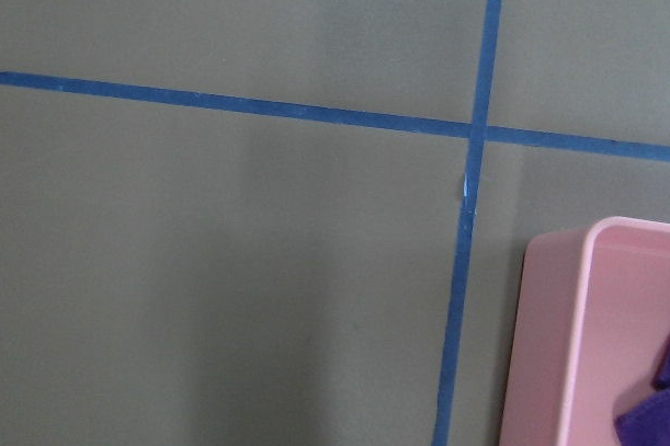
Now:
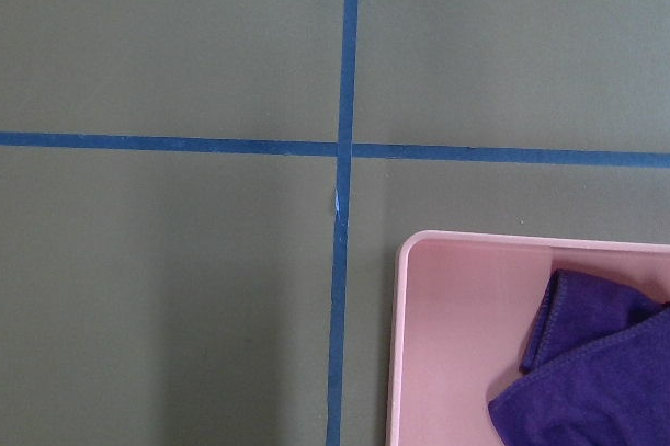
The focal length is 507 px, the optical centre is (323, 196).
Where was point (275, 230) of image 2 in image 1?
[396, 211]
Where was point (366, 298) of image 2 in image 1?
[489, 292]
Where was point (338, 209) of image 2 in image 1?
[466, 195]
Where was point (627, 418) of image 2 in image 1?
out of view
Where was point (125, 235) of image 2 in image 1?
[235, 202]
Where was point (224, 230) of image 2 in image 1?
[341, 206]
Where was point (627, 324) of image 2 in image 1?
out of view
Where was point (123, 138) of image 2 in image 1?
[242, 100]
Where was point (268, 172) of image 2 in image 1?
[393, 149]
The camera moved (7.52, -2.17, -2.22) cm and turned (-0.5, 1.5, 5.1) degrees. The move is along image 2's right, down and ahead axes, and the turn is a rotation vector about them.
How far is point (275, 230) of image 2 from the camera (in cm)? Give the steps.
In image 1: (396, 211)
Lens distortion: small
Corrected for the turn = (396, 211) rotated by (0.5, -1.5, -5.1) degrees = (383, 201)
Parallax in x = 383 − 275 = 108 px
Pixels from centre = 383 − 323 = 60 px
Depth = (focal length × move right − pixels from centre × move ahead) ÷ parallax = (507 × 7.52 − 60 × (-2.22)) ÷ 108 = (3812.64 − (-133.2)) ÷ 108 = 3945.84 ÷ 108 = 36.5 cm
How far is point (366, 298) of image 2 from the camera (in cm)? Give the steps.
In image 1: (489, 292)
Lens distortion: small
Corrected for the turn = (489, 292) rotated by (0.5, -1.5, -5.1) degrees = (482, 272)
Parallax in x = 482 − 366 = 116 px
Pixels from centre = 482 − 323 = 159 px
Depth = (focal length × move right − pixels from centre × move ahead) ÷ parallax = (507 × 7.52 − 159 × (-2.22)) ÷ 116 = (3812.64 − (-352.98)) ÷ 116 = 4165.62 ÷ 116 = 35.9 cm
